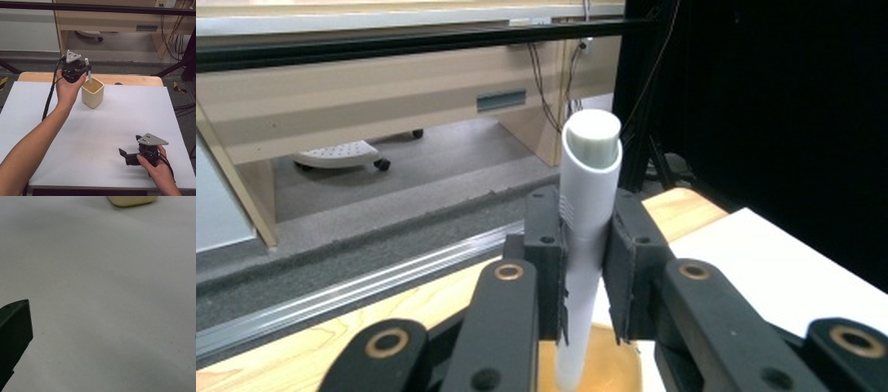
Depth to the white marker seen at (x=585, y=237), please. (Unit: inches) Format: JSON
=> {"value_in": 3.7}
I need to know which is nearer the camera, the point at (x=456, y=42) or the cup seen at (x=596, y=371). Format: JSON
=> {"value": "cup seen at (x=596, y=371)"}
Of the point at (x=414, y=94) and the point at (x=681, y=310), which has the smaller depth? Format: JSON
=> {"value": "point at (x=681, y=310)"}
